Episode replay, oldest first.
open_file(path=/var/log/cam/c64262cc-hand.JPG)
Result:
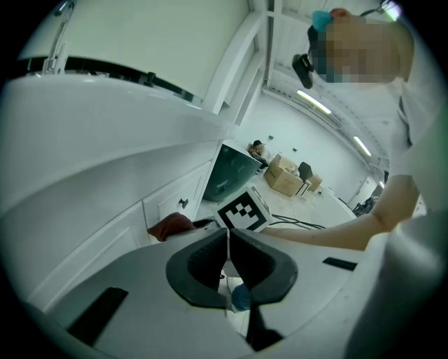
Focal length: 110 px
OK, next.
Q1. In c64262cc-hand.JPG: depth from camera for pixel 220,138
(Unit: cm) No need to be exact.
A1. 23

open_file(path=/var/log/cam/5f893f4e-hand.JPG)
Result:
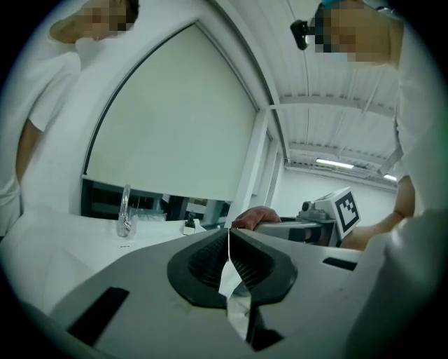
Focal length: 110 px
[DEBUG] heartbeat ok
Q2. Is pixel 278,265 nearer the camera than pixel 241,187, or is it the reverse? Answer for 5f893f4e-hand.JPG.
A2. pixel 278,265

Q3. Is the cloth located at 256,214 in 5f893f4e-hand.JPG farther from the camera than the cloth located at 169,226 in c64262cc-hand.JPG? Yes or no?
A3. no

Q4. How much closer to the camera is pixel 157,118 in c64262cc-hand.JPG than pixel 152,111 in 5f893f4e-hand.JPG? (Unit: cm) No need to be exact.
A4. 44

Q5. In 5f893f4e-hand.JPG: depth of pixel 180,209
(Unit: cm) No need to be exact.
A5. 93

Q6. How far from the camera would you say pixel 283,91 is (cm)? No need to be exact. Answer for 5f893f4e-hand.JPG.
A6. 133

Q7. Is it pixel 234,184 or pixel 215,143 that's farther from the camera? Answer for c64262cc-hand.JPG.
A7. pixel 234,184

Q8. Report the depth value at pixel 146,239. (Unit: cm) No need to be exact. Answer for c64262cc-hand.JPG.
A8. 18

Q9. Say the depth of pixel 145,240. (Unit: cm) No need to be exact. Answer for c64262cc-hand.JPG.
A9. 17

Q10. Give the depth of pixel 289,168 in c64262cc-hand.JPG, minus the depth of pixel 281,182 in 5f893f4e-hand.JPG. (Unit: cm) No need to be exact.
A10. -190

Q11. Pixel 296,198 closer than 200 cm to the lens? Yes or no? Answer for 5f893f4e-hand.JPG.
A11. no

